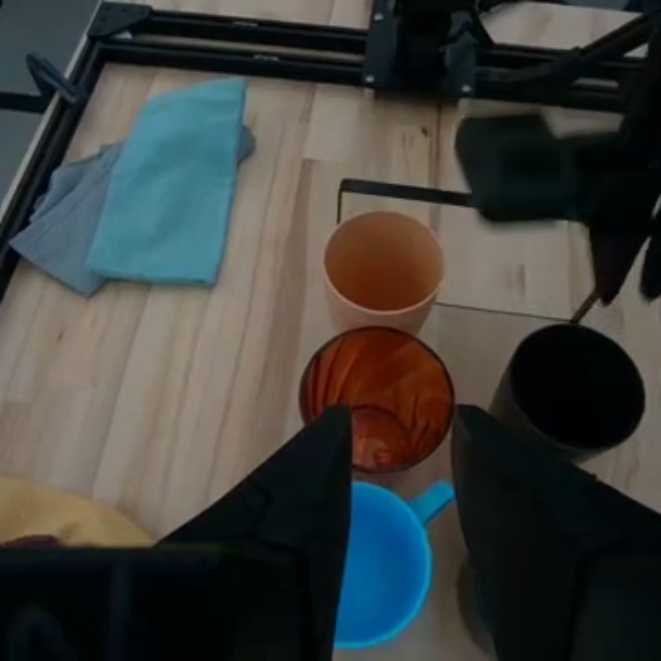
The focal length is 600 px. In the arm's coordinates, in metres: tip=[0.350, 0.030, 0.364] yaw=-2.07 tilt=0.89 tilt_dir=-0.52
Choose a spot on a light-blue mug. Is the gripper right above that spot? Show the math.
Light-blue mug: at (380, 562)
Going straight down, the gripper lands at: (363, 628)
Gap right in the image ≈ 0.008 m
Gap up in the image ≈ 0.027 m
Image right, in the arm's axes = (cos(yaw), sin(yaw)) = (cos(-2.07), sin(-2.07)) = (-0.479, -0.878)
Image up, in the arm's axes = (-sin(yaw), cos(yaw)) = (0.878, -0.479)
Move = gap right · image right + gap up · image up = 0.008 · (-0.479, -0.878) + 0.027 · (0.878, -0.479) = (0.020, -0.020) m
New position = tip + move = (0.350, 0.030) + (0.020, -0.020) = (0.370, 0.010) m
Length of the move = √(0.020² + (-0.020)²) = 0.028 m
Lined up (within 0.02 m)? 0.028 ≥ 0.02, so no
